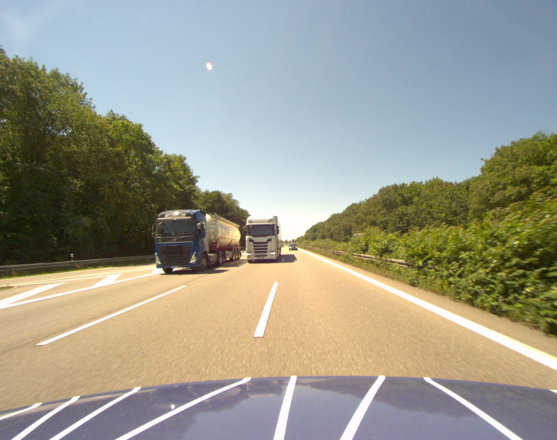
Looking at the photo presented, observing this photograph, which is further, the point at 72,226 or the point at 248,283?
the point at 72,226

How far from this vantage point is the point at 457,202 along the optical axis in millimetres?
55970

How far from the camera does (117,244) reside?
34.6 meters

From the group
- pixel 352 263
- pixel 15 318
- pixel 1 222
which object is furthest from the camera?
pixel 1 222

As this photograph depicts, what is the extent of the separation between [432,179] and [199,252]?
80.4m

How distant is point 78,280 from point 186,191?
30368 mm

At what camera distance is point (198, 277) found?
13.4 meters

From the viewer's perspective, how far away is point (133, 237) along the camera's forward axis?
35914 millimetres

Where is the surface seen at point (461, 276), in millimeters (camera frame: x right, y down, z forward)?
(4598, 1410, 6110)

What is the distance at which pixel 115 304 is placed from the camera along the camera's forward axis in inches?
310

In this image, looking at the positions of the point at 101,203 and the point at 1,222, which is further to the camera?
the point at 101,203

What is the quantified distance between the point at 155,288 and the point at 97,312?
3645 millimetres

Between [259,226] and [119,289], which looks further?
[259,226]

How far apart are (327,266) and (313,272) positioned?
363 centimetres

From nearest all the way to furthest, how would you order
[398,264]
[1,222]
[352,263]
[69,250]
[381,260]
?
1. [398,264]
2. [381,260]
3. [352,263]
4. [1,222]
5. [69,250]

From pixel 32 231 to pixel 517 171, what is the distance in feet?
183

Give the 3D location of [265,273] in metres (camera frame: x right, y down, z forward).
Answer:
(-0.66, 3.00, 14.22)

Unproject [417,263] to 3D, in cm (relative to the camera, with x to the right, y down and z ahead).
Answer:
(470, 146, 836)

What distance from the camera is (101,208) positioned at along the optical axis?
31.0 m

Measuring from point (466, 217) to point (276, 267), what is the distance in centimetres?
5289

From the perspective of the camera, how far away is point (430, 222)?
5698 centimetres

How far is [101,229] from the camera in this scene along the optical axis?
28325 mm

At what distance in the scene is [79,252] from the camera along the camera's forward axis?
2757cm
